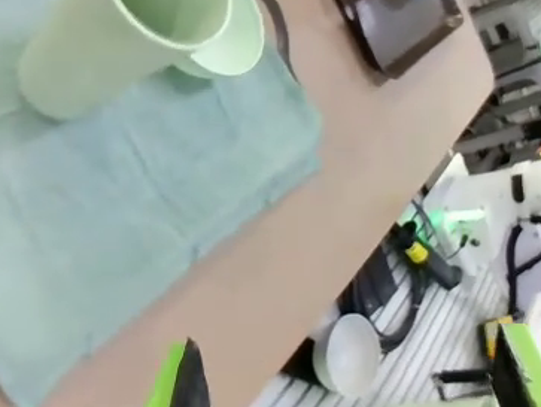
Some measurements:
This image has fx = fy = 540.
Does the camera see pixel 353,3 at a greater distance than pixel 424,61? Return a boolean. false
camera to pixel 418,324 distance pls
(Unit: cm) about 94.4 cm
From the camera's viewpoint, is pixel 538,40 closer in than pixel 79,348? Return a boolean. false
